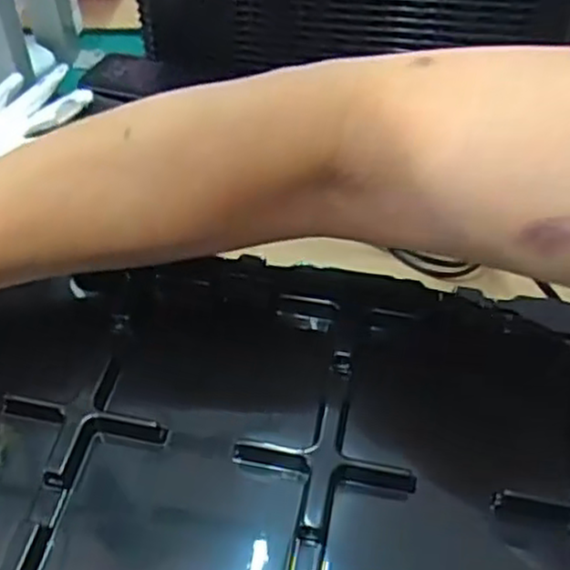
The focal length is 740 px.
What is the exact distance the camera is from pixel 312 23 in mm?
569

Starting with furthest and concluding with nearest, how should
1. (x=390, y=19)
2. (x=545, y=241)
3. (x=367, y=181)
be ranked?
(x=390, y=19), (x=367, y=181), (x=545, y=241)

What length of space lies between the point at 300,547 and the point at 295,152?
0.151 metres

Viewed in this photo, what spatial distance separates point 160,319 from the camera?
0.383 meters

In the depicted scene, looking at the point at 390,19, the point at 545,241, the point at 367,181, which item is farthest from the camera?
the point at 390,19

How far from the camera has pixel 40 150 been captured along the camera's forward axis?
30.1cm

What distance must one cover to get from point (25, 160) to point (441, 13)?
13.92 inches

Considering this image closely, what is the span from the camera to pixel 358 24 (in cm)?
56.2

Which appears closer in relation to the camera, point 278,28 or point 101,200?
point 101,200

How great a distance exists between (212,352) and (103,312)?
0.205 feet

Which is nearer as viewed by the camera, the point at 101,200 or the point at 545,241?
the point at 545,241

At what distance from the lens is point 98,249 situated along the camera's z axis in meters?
0.305

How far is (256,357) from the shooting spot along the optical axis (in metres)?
0.398

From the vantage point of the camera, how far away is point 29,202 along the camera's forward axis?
0.290m

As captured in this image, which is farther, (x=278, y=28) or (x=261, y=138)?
(x=278, y=28)

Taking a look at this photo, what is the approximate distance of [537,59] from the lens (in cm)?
27.4

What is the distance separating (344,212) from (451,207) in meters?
0.052

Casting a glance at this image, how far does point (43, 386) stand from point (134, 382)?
0.049 metres

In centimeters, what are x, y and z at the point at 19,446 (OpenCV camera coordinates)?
(-11.5, 7.0, 30.9)

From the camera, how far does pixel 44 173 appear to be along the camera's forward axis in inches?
11.48

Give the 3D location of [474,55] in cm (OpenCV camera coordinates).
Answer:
(7.1, -8.6, 28.5)

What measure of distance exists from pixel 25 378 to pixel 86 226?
0.400ft

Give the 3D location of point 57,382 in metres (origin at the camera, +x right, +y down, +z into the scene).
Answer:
(-0.121, 0.052, 0.382)
